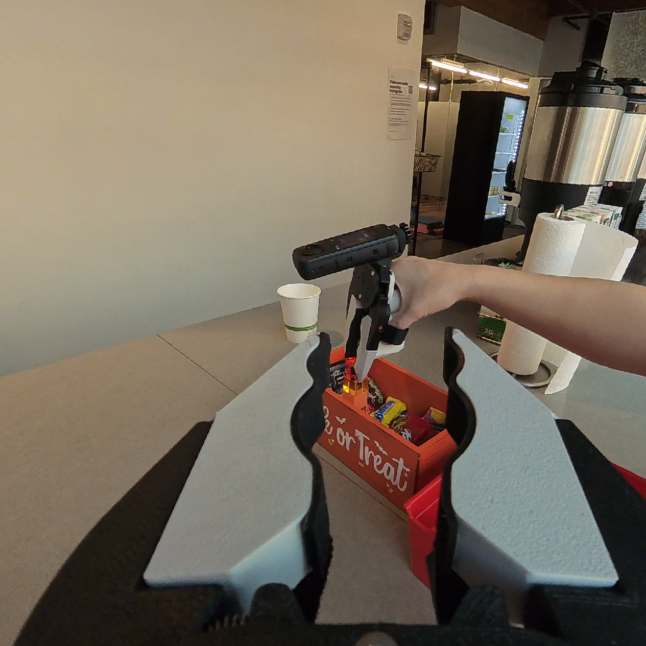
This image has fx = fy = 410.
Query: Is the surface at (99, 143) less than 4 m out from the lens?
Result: Yes
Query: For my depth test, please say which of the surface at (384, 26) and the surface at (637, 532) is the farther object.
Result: It would be the surface at (384, 26).
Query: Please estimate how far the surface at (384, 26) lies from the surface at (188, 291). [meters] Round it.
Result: Somewhere around 2.1 m.
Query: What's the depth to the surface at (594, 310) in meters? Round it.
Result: Depth: 0.4 m.
